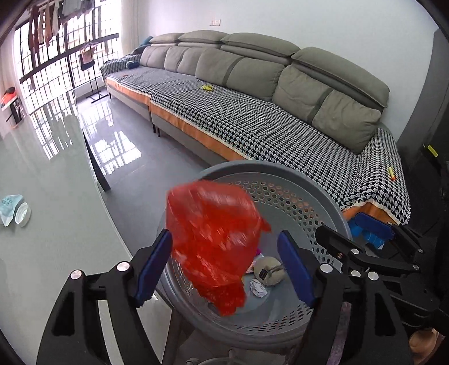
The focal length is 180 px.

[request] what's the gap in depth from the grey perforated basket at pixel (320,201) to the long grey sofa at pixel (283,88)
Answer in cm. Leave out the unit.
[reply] 77.6
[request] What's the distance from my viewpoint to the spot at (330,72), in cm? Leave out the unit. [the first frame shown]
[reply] 83.7
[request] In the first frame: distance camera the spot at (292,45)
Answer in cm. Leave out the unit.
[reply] 98.8
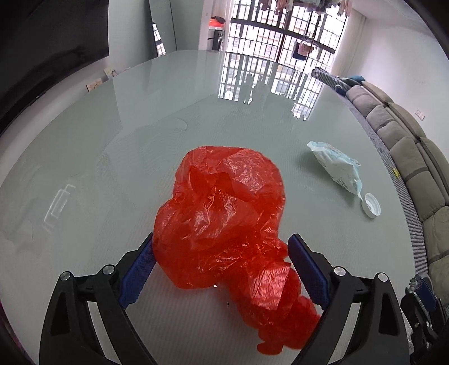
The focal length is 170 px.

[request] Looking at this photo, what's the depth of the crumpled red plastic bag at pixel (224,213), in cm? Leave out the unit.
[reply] 8.8
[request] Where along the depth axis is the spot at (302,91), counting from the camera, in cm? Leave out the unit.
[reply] 44.2
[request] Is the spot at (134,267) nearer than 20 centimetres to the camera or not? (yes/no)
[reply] Yes
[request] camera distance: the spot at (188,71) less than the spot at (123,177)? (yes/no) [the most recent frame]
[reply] No
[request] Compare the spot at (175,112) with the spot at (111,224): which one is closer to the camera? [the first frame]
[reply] spot at (111,224)
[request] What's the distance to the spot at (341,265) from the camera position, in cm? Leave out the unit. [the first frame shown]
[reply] 19.2
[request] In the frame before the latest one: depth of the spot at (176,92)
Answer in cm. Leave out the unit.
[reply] 107.2
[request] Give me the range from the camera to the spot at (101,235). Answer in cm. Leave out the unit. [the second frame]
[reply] 12.8
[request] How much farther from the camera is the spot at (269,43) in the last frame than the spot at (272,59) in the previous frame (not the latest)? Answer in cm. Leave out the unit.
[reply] 141.2
